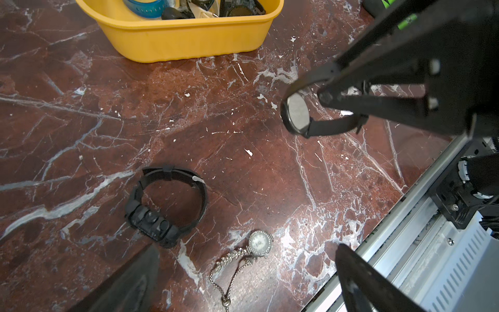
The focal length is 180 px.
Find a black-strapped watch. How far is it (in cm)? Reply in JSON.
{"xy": [144, 219], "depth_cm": 14.8}
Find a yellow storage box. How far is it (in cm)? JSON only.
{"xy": [146, 40], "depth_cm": 20.2}
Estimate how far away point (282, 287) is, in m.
0.202
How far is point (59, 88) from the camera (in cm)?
20.7
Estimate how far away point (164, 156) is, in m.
0.213
